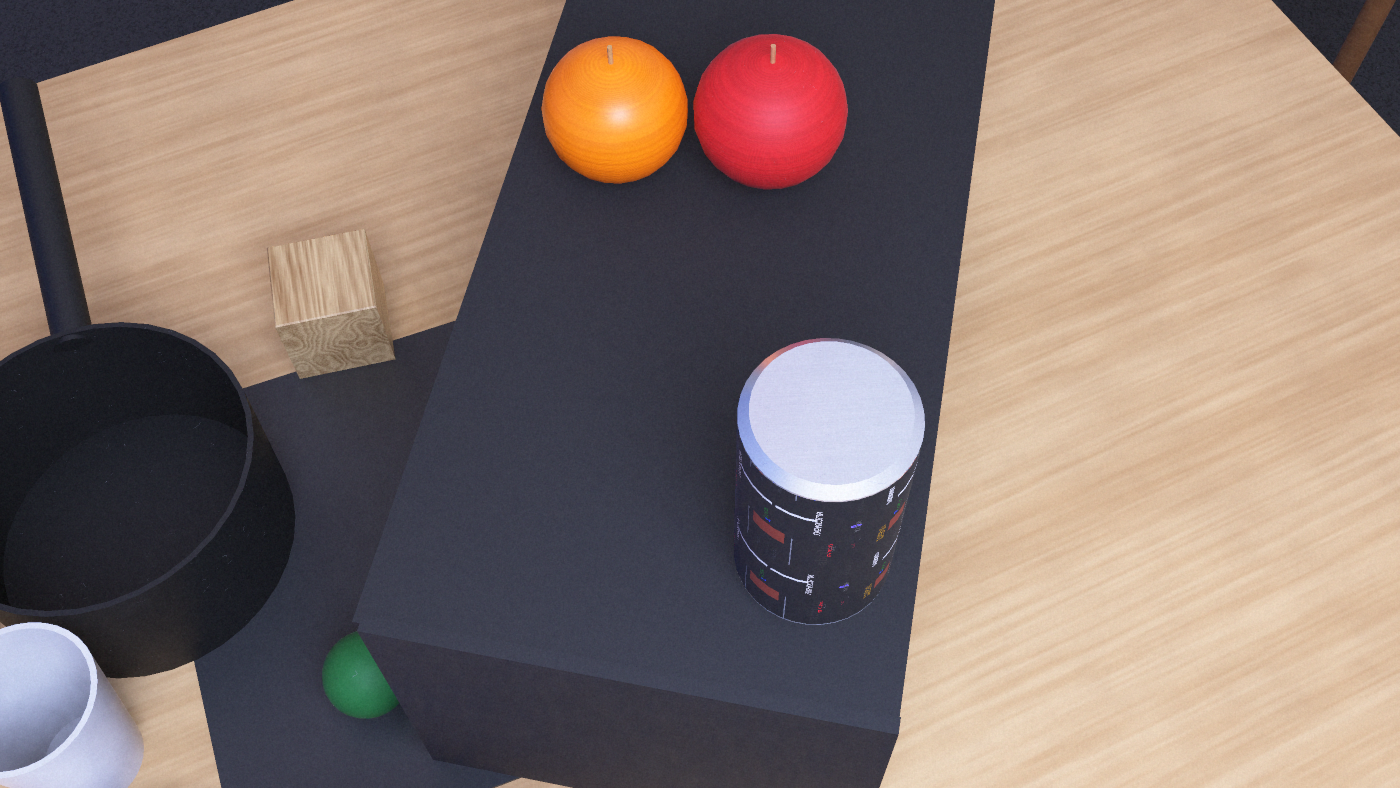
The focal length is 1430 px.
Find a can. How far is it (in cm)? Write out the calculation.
Location: (823, 477)
Opposite edges: (736, 478), (911, 484)
Size in pixels = √((911 - 736)² + (484 - 478)²) = 175 px
True size ≈ 6.3 cm
Distance = focal length × true size / size in pixels = 1430 × 6.3 / 175 = 51.5 cm
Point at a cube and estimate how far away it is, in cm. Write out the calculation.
Location: (330, 303)
Opposite edges: (316, 238), (341, 369)
Size in pixels = √((341 - 316)² + (369 - 238)²) = 133 px
True size ≈ 8.0 cm
Distance = focal length × true size / size in pixels = 1430 × 8.0 / 133 = 86.0 cm
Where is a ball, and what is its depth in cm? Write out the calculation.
Location: (356, 680)
Opposite edges: (332, 647), (374, 717)
Size in pixels = √((374 - 332)² + (717 - 647)²) = 82 px
True size ≈ 4.2 cm
Distance = focal length × true size / size in pixels = 1430 × 4.2 / 82 = 73.2 cm
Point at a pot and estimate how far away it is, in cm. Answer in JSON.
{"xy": [125, 464], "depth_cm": 83.3}
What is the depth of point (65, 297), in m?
0.78
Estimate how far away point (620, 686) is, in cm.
58.2
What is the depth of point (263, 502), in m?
0.75
